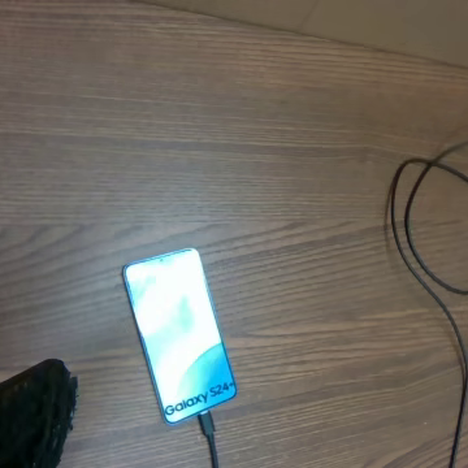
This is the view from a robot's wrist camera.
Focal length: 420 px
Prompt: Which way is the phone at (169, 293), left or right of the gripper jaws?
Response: Left.

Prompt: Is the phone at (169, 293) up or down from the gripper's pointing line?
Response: Down.

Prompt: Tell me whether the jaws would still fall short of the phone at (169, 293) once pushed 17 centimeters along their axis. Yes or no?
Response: Yes.

